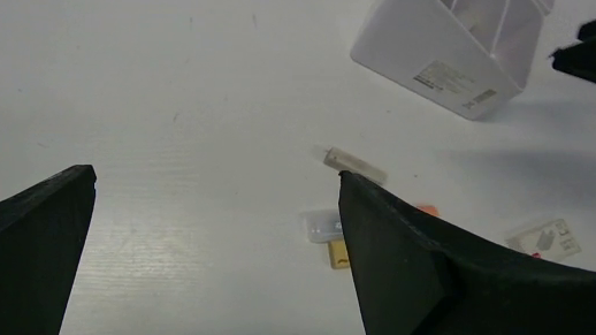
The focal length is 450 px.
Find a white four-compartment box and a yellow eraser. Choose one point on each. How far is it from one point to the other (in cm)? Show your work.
White four-compartment box: at (456, 37), depth: about 36.4 cm
Yellow eraser: at (338, 265), depth: about 37.1 cm
Offset in the image plane: about 20.8 cm
Depth offset = 37.1 - 36.4 = 0.7 cm
Straight-line distance = sqrt(offset in the image plane^2 + depth offset^2) = sqrt(20.8^2 + 0.7^2) = 20.8 cm
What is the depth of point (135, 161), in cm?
39.0
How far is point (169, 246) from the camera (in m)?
0.37
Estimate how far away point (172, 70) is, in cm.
42.6
